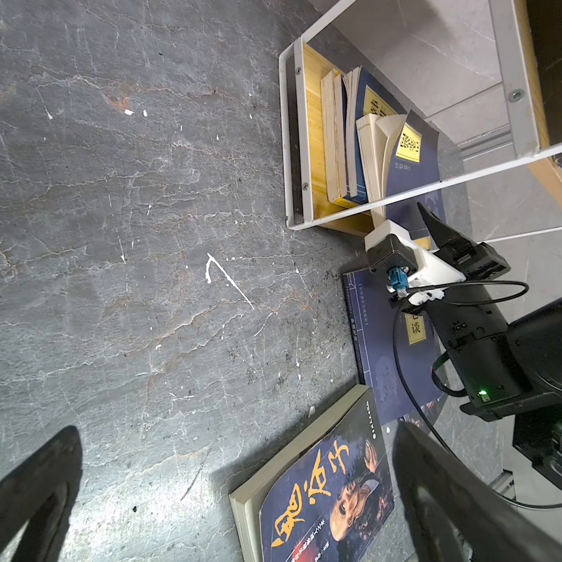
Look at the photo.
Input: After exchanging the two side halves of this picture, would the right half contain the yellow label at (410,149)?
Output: no
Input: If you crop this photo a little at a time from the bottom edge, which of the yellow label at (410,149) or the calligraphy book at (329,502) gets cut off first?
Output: the calligraphy book
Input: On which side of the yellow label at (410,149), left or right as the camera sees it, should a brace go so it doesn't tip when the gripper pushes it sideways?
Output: right
